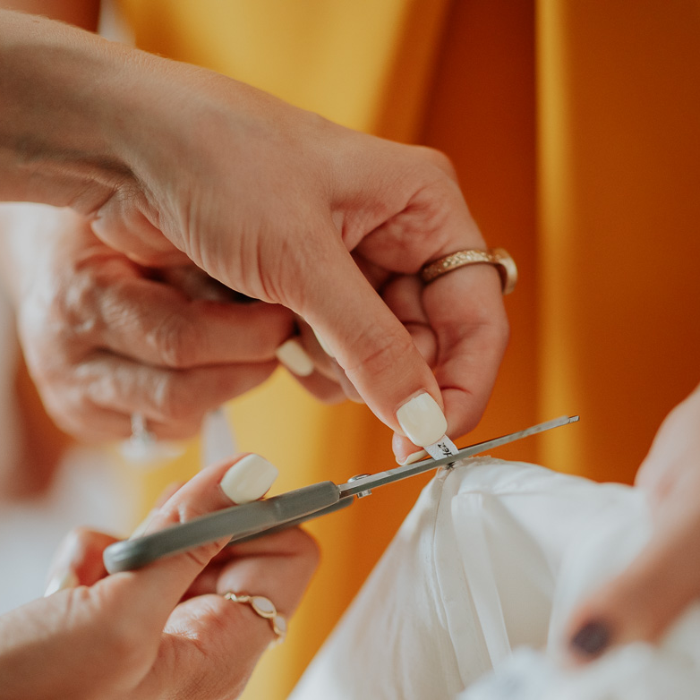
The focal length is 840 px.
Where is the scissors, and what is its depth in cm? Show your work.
Pixel: (287, 508)
Endpoints: (106, 562), (576, 420)
Apparent size = √((576 − 106)² + (562 − 420)²) = 491 px
Physical size ≈ 11.0 cm
Depth = focal length × physical size ÷ apparent size = 840 × 11.0 ÷ 491 = 18.8 cm
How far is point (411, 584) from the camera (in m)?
0.204
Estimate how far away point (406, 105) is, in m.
0.303
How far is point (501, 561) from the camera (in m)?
0.190
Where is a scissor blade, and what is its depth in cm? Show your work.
Pixel: (447, 460)
Endpoints: (339, 491), (579, 418)
Apparent size = √((579 − 339)² + (491 − 418)²) = 251 px
Physical size ≈ 6.1 cm
Depth = focal length × physical size ÷ apparent size = 840 × 6.1 ÷ 251 = 20.4 cm
